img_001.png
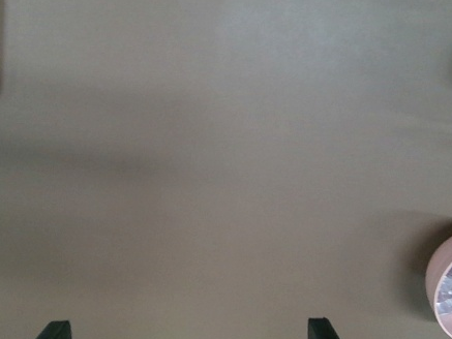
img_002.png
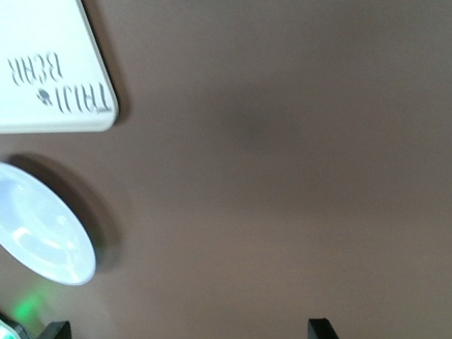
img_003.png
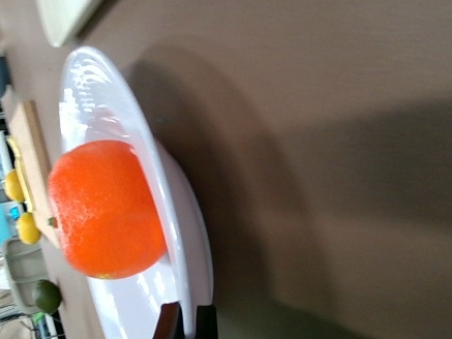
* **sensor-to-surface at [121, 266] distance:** 0.189 meters
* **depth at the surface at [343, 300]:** 0.129 meters
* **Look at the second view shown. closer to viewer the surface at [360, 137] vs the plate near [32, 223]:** The surface at [360, 137]
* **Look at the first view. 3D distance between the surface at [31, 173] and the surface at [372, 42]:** 0.548 meters
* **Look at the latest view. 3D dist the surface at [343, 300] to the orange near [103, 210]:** 0.108 meters
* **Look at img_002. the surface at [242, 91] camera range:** 0.348 meters
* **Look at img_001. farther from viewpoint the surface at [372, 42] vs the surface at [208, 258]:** The surface at [208, 258]
